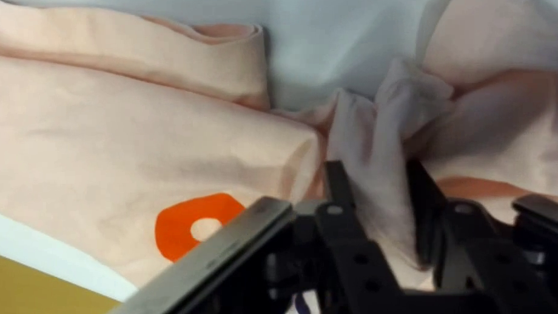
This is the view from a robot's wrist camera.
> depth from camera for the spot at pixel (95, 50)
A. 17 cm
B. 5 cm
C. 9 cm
A. 17 cm
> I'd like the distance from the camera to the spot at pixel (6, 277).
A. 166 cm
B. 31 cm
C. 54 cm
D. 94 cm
C. 54 cm
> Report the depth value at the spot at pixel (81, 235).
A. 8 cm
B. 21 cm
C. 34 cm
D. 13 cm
B. 21 cm
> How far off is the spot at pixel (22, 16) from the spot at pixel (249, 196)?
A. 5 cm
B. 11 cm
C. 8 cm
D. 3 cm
B. 11 cm
